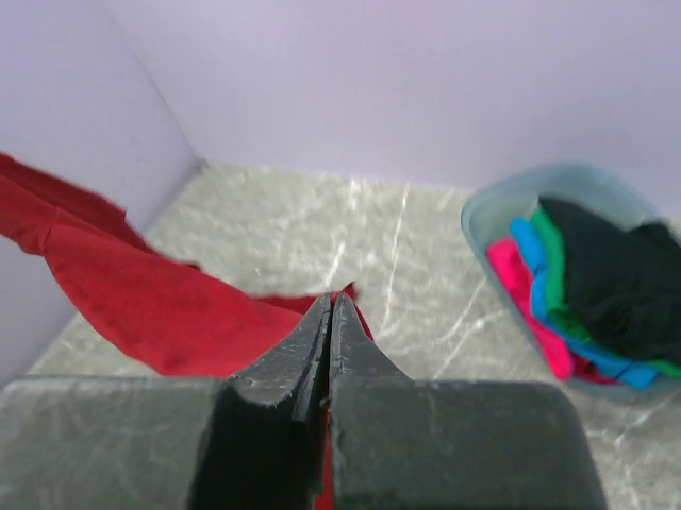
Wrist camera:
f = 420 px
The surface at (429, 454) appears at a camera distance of 3.0 cm.
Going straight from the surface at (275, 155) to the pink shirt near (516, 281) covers 61.5 cm.
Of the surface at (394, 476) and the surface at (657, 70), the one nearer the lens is the surface at (394, 476).
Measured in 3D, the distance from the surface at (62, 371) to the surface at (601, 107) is 98.7 cm.
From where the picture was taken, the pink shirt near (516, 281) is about 57.0 cm away.
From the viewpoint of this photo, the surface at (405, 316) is 65.9 cm away.
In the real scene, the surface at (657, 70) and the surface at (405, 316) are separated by 46.7 cm, point to point.
